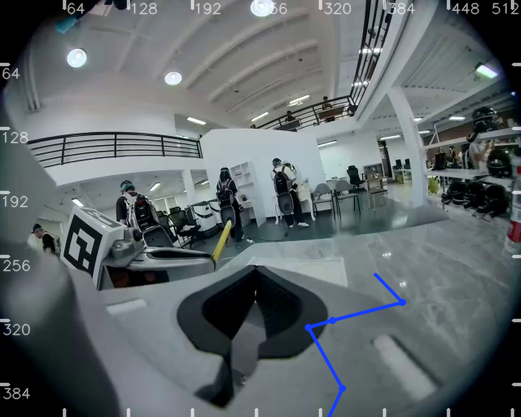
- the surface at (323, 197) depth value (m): 2.7
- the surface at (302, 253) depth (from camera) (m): 0.4
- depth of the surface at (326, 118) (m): 3.6
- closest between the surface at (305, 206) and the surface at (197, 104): surface at (305, 206)
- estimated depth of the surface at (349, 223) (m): 2.0
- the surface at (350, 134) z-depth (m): 3.7
